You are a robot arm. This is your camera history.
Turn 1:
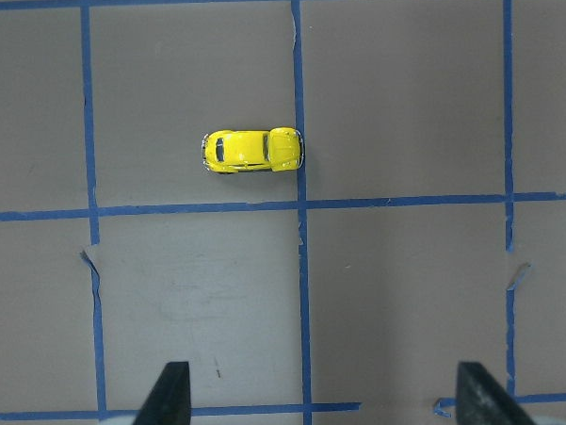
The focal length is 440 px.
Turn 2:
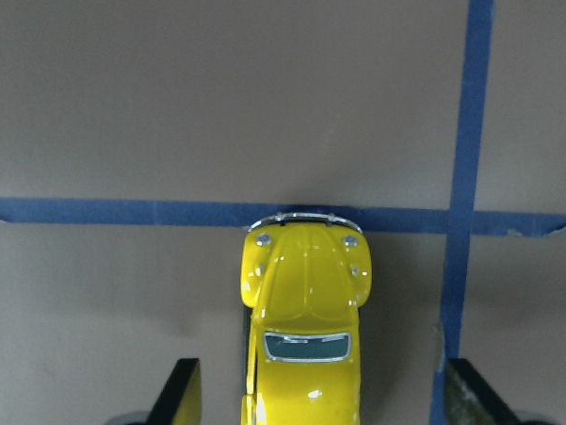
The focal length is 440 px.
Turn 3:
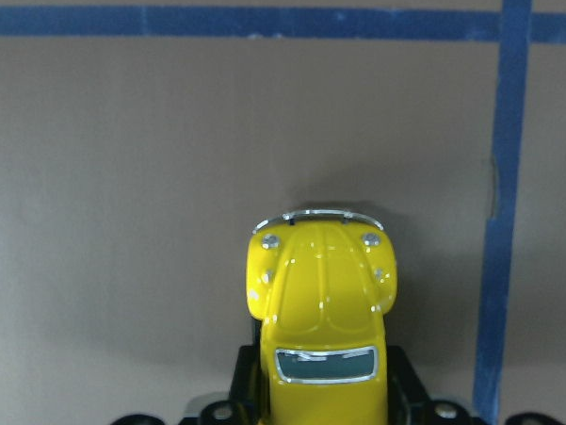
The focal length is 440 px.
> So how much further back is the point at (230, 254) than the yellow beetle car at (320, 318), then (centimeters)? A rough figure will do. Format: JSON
{"result_cm": 3}
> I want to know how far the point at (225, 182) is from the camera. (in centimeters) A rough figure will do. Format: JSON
{"result_cm": 15}
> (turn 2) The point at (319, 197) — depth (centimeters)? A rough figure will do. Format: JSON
{"result_cm": 17}
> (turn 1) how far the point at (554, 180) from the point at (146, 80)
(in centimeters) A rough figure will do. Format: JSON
{"result_cm": 48}
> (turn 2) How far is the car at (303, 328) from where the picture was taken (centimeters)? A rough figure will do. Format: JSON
{"result_cm": 15}
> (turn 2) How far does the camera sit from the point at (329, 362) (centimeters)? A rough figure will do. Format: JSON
{"result_cm": 15}
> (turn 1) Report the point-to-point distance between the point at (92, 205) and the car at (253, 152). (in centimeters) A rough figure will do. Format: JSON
{"result_cm": 20}
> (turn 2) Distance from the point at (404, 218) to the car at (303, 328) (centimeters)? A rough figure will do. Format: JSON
{"result_cm": 6}
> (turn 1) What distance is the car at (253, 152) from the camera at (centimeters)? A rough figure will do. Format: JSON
{"result_cm": 46}
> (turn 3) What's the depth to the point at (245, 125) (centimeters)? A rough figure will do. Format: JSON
{"result_cm": 15}
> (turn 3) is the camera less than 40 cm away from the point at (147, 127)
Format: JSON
{"result": true}
